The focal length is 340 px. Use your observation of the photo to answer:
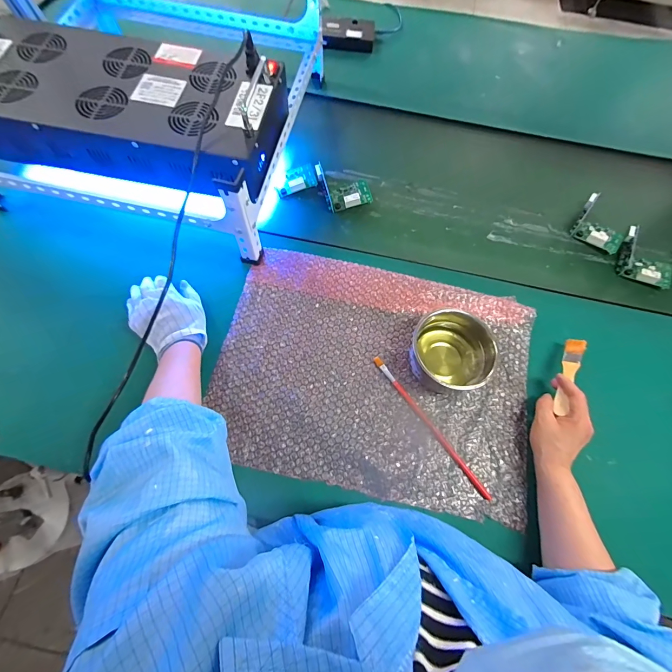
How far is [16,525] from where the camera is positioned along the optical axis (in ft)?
2.074

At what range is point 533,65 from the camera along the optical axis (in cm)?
82.5

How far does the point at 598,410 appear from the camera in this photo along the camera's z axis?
0.519 m

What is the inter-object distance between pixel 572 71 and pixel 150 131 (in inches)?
38.09

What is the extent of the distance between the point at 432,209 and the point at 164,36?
2.302 feet

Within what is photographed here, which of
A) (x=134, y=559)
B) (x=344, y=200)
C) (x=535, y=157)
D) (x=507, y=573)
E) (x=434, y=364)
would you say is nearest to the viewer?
(x=134, y=559)

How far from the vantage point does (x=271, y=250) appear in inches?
23.80

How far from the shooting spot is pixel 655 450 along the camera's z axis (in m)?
0.511

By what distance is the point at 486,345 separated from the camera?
50.6 cm

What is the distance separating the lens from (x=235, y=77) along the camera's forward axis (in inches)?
21.27

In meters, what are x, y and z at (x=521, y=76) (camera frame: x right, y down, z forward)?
(0.449, -0.628, 0.810)

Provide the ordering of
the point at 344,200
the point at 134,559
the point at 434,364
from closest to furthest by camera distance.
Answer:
the point at 134,559 → the point at 434,364 → the point at 344,200

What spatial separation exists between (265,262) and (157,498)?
0.423m

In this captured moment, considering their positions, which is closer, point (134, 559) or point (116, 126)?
point (134, 559)

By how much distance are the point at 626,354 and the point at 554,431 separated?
0.801 ft

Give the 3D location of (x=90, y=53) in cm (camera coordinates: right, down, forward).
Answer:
(-39.7, -45.8, 54.3)

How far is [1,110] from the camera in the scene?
1.578 ft

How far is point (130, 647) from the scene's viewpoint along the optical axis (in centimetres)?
15.5

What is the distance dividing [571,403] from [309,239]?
49.7 centimetres

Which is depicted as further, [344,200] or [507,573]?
[344,200]

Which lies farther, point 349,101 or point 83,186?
point 349,101

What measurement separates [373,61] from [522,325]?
722mm

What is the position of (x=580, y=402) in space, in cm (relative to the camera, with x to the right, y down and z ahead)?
(33.9, 9.2, 46.6)
